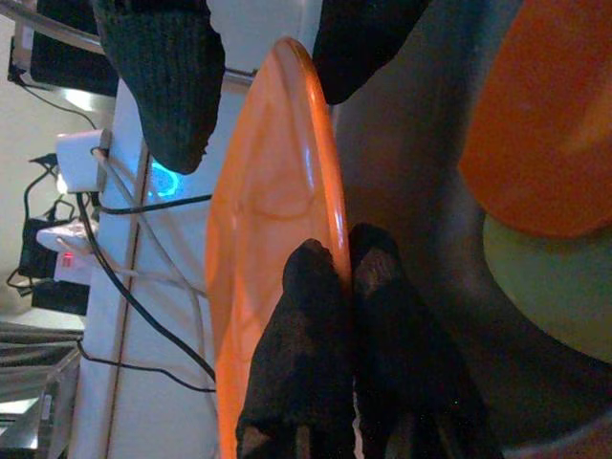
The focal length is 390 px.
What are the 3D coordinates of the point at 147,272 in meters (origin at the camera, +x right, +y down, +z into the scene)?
(-0.197, 0.050, 0.474)

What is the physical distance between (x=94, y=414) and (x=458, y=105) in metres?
0.56

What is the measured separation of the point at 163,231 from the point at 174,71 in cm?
42.4

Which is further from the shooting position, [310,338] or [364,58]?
[364,58]

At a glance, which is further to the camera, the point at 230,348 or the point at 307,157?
the point at 230,348

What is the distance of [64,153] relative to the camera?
42.5cm

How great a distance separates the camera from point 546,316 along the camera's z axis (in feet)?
1.00

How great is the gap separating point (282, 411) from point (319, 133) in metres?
0.06

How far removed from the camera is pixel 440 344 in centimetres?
6.2

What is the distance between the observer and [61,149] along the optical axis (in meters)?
0.42

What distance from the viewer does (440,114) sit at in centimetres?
44.1

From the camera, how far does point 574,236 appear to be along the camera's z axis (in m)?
0.26

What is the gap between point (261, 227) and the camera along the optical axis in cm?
19.5

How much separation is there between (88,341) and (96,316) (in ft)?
0.10

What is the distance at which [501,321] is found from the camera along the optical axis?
0.34 metres

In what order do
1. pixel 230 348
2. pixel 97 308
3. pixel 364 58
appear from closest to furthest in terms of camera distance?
pixel 364 58 < pixel 230 348 < pixel 97 308

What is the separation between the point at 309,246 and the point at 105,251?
1.426ft

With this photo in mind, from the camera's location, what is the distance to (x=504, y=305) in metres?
0.35

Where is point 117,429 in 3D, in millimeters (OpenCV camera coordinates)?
(-238, 247, 481)

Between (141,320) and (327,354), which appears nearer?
(327,354)

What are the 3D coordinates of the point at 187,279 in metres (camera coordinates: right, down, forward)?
(-0.150, 0.060, 0.483)

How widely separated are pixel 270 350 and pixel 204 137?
6.3 cm

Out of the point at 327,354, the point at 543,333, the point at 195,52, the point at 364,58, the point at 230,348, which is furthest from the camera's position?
the point at 543,333
